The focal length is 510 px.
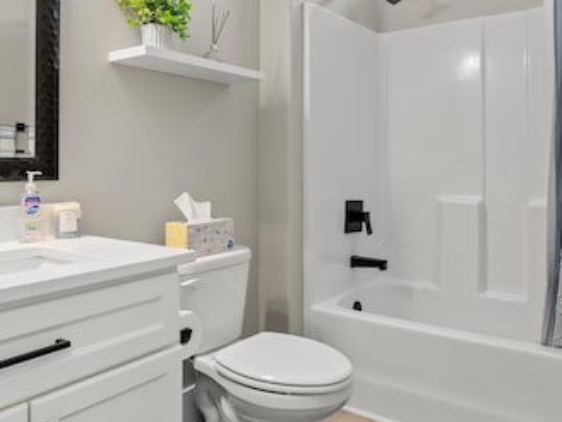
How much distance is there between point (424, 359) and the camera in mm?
2070

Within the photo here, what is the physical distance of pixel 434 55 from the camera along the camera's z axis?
2.68 meters

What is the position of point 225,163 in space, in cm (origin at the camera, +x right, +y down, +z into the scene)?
(-24, -21, 224)

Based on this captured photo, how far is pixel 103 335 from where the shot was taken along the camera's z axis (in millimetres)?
1185

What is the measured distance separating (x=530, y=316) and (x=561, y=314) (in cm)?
39

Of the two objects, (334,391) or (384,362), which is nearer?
(334,391)

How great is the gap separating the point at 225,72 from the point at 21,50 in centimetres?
71

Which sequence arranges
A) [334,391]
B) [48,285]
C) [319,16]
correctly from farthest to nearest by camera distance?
1. [319,16]
2. [334,391]
3. [48,285]

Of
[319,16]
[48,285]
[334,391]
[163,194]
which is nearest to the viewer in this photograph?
[48,285]

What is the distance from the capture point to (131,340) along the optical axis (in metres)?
1.24

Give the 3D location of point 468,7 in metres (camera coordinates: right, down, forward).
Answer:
(1.03, -1.11, 2.62)

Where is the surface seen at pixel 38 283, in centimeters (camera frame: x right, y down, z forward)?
(-46, 13, 103)

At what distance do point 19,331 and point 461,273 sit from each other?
2195 millimetres

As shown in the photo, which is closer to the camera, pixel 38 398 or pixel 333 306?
pixel 38 398

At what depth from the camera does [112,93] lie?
1.77m

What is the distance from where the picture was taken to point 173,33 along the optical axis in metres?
1.82

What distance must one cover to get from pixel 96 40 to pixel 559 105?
1738mm

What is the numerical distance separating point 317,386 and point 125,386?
1.95 feet

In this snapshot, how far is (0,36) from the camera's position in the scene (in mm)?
1486

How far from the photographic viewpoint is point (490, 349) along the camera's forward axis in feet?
6.23

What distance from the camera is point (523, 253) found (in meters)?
2.51

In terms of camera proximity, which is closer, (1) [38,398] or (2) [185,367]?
(1) [38,398]

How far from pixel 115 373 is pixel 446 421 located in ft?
4.57
